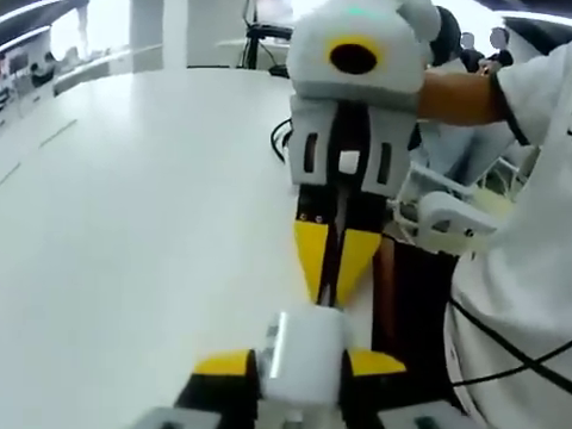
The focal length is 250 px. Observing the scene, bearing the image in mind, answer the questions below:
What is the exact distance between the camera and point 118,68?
2.149 meters

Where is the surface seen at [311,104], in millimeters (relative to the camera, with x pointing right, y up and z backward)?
(17, 74, -157)

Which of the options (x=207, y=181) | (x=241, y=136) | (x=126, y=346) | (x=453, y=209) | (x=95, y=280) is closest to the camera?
(x=126, y=346)

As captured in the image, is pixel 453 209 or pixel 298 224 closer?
pixel 298 224

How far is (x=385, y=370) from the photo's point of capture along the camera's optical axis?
76 millimetres

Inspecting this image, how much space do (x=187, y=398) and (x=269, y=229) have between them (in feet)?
0.472

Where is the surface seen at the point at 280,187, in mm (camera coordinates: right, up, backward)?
(-5, 25, -237)

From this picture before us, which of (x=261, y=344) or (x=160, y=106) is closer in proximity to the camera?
(x=261, y=344)

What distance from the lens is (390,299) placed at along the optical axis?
331 millimetres

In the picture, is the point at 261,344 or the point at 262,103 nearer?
the point at 261,344

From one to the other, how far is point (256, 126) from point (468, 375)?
43.9 centimetres

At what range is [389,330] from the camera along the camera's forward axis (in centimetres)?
30.1

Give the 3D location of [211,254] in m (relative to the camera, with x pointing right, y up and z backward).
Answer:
(-0.053, -0.028, -0.171)

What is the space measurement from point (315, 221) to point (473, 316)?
257mm

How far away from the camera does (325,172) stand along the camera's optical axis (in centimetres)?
15.1

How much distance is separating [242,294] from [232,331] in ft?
0.085

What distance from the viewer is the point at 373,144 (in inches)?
5.67

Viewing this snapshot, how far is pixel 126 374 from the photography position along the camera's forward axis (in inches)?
3.90

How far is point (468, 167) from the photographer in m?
0.698

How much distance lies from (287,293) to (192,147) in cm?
21.7

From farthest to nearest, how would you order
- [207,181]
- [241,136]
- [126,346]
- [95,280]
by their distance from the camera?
[241,136] > [207,181] > [95,280] > [126,346]

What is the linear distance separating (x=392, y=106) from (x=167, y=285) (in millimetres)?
186

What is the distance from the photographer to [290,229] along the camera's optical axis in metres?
0.197
